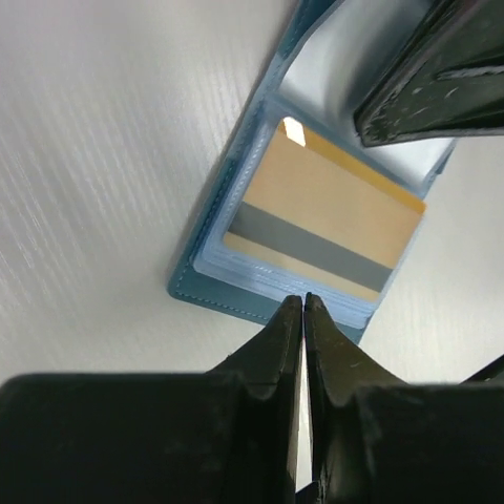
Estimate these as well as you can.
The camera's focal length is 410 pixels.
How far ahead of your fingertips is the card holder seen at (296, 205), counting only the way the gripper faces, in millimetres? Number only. 42
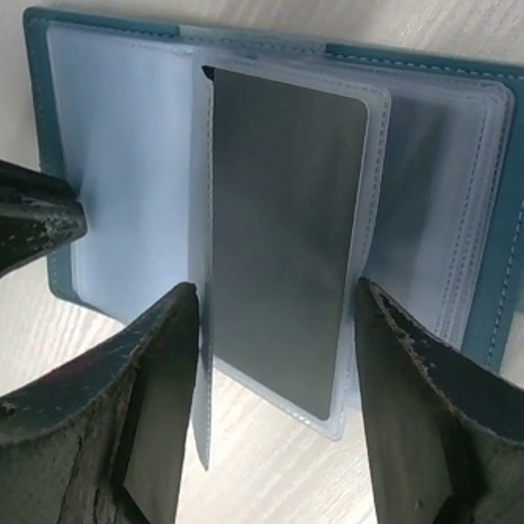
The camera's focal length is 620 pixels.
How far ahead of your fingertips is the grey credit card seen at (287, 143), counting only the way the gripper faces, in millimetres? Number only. 25
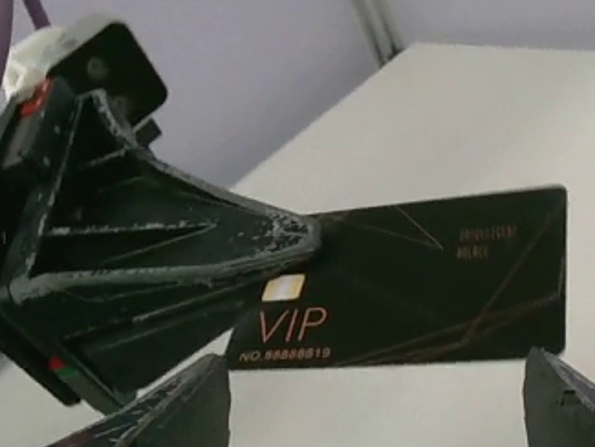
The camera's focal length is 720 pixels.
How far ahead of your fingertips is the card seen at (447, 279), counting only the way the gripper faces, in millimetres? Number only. 31
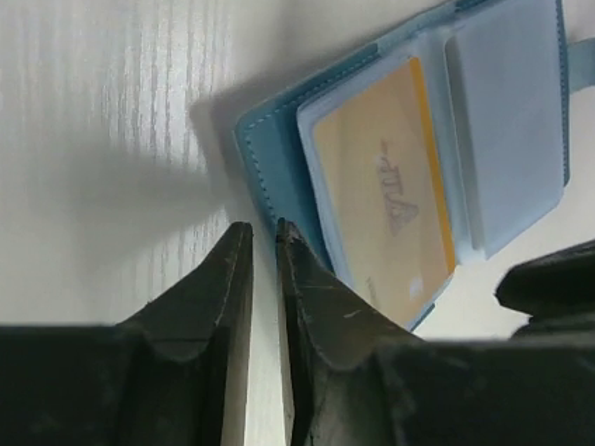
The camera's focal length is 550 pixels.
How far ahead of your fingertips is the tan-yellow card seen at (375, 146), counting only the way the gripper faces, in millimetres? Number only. 30
